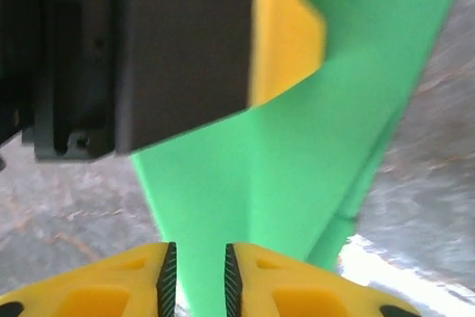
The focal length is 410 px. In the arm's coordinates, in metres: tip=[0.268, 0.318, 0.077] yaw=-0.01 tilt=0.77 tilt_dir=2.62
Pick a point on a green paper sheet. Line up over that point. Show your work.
Green paper sheet: pixel (275, 177)
Spot straight below the gripper: (314, 195)
Gap right in the image ≈ -0.015 m
Gap up in the image ≈ 0.004 m
Image right, in the arm's axes = (cos(yaw), sin(yaw)) = (cos(-0.01), sin(-0.01)) = (1.000, -0.010)
Image up, in the arm's axes = (-sin(yaw), cos(yaw)) = (0.010, 1.000)
Move = gap right * image right + gap up * image up = -0.015 * (1.000, -0.010) + 0.004 * (0.010, 1.000) = (-0.015, 0.004) m
New position = tip + move = (0.268, 0.318) + (-0.015, 0.004) = (0.253, 0.322) m
Distance to move = sqrt((-0.015)^2 + 0.004^2) = 0.016 m
Lined up already (within 0.02 m)? 0.016 < 0.02, so yes
